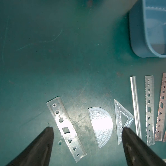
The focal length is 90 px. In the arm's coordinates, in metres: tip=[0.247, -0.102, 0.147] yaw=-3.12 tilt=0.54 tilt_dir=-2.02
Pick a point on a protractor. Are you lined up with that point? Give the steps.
Protractor: at (101, 126)
Where the gripper would land: (73, 103)
Gap right in the image ≈ 0.075 m
Gap up in the image ≈ -0.064 m
Image right, in the arm's axes = (cos(yaw), sin(yaw)) = (cos(-3.12), sin(-3.12)) = (-1.000, -0.022)
Image up, in the arm's axes = (-sin(yaw), cos(yaw)) = (0.022, -1.000)
Move = gap right · image right + gap up · image up = 0.075 · (-1.000, -0.022) + (-0.064) · (0.022, -1.000) = (-0.076, 0.062) m
New position = tip + move = (0.247, -0.102) + (-0.076, 0.062) = (0.171, -0.040) m
Length of the move = √((-0.076)² + 0.062²) = 0.098 m
Lined up (within 0.02 m)? 0.098 ≥ 0.02, so no
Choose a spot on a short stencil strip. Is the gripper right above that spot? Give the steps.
Short stencil strip: at (66, 129)
Where the gripper would land: (73, 103)
Gap right in the image ≈ -0.015 m
Gap up in the image ≈ -0.060 m
Image right, in the arm's axes = (cos(yaw), sin(yaw)) = (cos(-3.12), sin(-3.12)) = (-1.000, -0.022)
Image up, in the arm's axes = (-sin(yaw), cos(yaw)) = (0.022, -1.000)
Move = gap right · image right + gap up · image up = -0.015 · (-1.000, -0.022) + (-0.060) · (0.022, -1.000) = (0.014, 0.060) m
New position = tip + move = (0.247, -0.102) + (0.014, 0.060) = (0.261, -0.042) m
Length of the move = √(0.014² + 0.060²) = 0.062 m
Lined up (within 0.02 m)? 0.062 ≥ 0.02, so no
